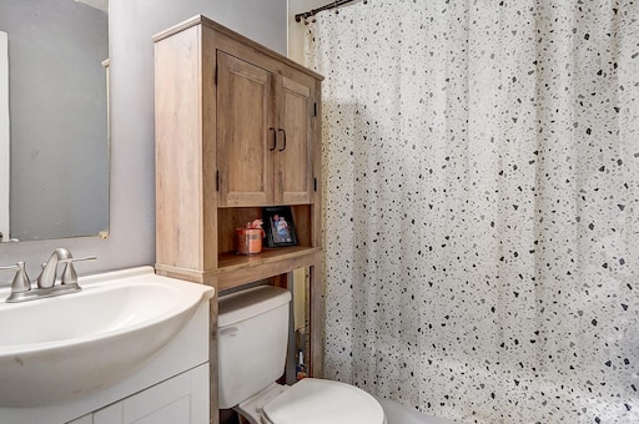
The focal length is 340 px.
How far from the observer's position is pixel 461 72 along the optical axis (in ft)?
4.93

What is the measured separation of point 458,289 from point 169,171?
1285mm

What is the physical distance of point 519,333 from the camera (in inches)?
56.3

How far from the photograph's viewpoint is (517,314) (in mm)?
1430

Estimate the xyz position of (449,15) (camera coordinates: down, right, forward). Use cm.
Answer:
(-86, 57, 152)

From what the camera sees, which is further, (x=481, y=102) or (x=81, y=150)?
(x=481, y=102)

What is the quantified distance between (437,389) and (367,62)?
5.24 feet

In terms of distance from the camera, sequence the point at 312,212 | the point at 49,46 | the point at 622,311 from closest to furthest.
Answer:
the point at 49,46, the point at 622,311, the point at 312,212

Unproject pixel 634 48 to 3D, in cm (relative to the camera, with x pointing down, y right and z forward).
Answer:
(-57, 110, 123)

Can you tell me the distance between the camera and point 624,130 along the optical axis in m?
1.25

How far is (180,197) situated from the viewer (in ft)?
3.74

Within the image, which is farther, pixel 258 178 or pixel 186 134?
pixel 258 178

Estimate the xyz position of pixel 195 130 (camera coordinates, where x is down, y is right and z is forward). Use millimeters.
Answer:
(-264, -402, 1092)

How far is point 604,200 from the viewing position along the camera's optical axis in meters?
1.29

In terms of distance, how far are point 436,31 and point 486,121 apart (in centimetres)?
47

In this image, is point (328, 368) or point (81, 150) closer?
point (81, 150)

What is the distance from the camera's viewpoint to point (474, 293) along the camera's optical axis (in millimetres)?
1508

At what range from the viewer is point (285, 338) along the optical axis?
1489 mm

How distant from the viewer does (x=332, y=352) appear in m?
1.86

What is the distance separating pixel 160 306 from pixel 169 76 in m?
0.77

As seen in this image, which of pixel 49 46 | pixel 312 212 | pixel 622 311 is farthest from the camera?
pixel 312 212

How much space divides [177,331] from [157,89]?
837 millimetres

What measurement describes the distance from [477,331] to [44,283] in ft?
5.18
